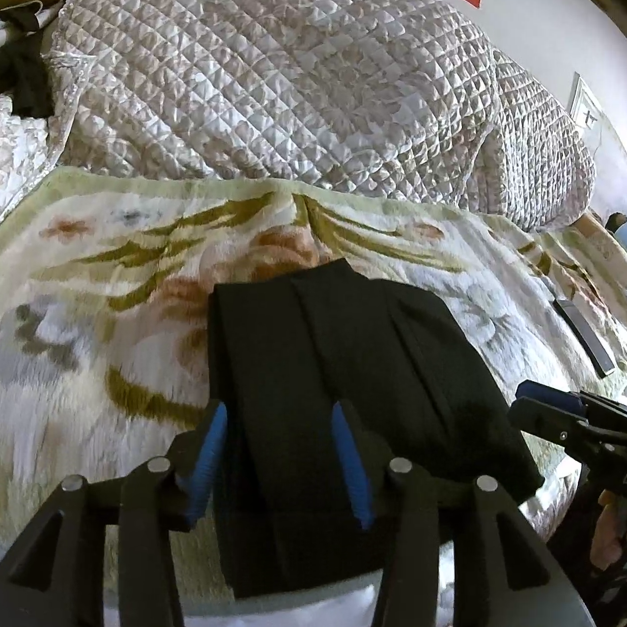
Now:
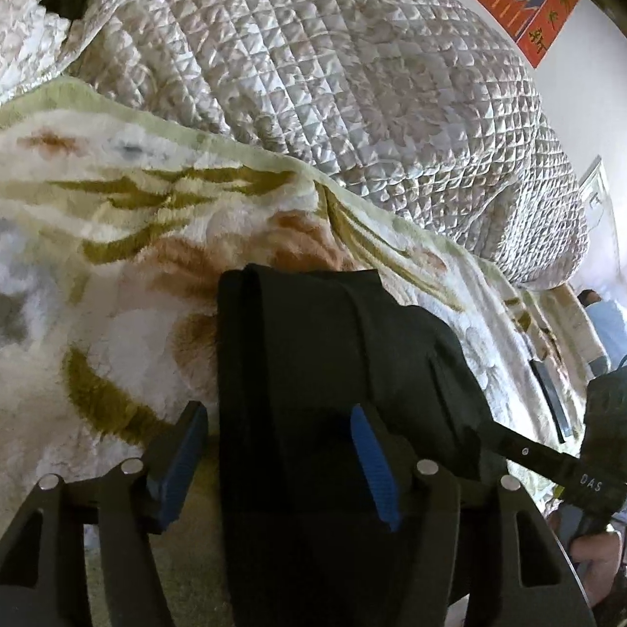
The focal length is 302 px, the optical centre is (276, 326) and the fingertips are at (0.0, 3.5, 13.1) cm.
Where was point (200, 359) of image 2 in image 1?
[197, 358]
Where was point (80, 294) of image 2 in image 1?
[111, 333]
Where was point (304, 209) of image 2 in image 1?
[281, 223]
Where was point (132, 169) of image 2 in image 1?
[134, 233]
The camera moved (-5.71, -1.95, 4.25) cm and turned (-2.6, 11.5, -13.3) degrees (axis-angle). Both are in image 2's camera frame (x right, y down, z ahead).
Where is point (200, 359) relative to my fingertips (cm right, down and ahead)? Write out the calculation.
In image 1: (197, 358)
Lens distortion: small
With the camera's turn undone = (197, 358) rotated by (2.6, -11.5, 13.3) degrees = (124, 318)
Shift in x = 124 − 200 = -76 px
Pixels from centre = 124 − 276 = -152 px
Depth = (focal length × move right − pixels from centre × move ahead) ÷ shift = (302 × (-5.71) − (-152) × 4.25) ÷ (-76) = (-1724.42 − (-646)) ÷ (-76) = -1078.42 ÷ (-76) = 14.2 cm
Right of the camera ≈ -3.7 cm
Down from the camera ≈ 1.6 cm
Offset = (right, down, depth) − fingertips = (-3.7, 1.6, 14.2) − (0.0, 3.5, 13.1) = (-3.7, -1.9, 1.1) cm
Between the fingers? no
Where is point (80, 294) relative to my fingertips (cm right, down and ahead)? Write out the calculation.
In image 1: (111, 333)
Lens distortion: large, but it mostly cancels out here
With the camera's turn undone = (111, 333) rotated by (2.6, -11.5, 13.3) degrees = (26, 268)
Shift in x = 26 − 80 = -54 px
Pixels from centre = 26 − 276 = -250 px
Depth = (focal length × move right − pixels from centre × move ahead) ÷ shift = (302 × (-5.71) − (-250) × 4.25) ÷ (-54) = (-1724.42 − (-1062.5)) ÷ (-54) = -661.92 ÷ (-54) = 12.3 cm
Right of the camera ≈ -9.5 cm
Down from the camera ≈ -1.6 cm
Offset = (right, down, depth) − fingertips = (-9.5, -1.6, 12.3) − (0.0, 3.5, 13.1) = (-9.5, -5.1, -0.8) cm
Between the fingers? no
